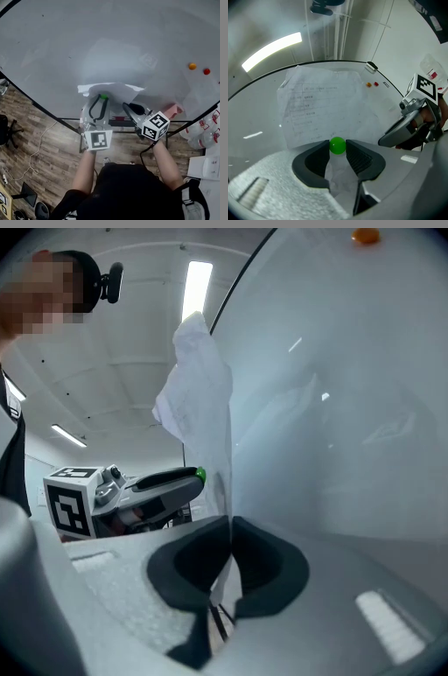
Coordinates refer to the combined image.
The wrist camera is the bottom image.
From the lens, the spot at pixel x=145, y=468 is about 410.6 centimeters away.
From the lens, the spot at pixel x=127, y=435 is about 397.4 centimeters away.
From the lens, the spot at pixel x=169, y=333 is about 175.5 centimeters away.
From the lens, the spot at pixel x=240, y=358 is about 18.5 centimeters away.
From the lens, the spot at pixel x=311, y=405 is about 10.4 centimeters away.
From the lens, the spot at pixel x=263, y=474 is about 14.6 centimeters away.
